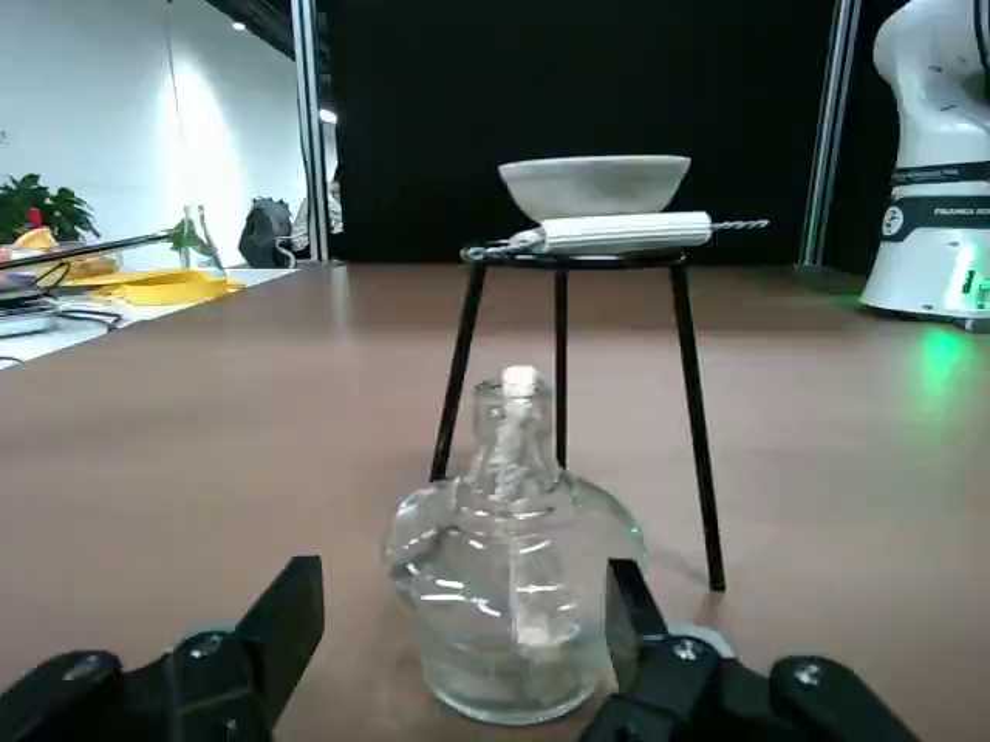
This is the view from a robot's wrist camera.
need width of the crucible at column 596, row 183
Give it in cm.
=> Around 1.8 centimeters, I'd say.
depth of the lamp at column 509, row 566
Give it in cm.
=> Maybe 15.2 centimeters.
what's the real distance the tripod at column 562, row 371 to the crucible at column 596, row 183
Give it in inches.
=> It comes to 4.8 inches.
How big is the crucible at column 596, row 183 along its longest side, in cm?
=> around 5.8 centimeters
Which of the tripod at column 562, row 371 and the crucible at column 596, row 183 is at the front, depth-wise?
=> The crucible is closer.
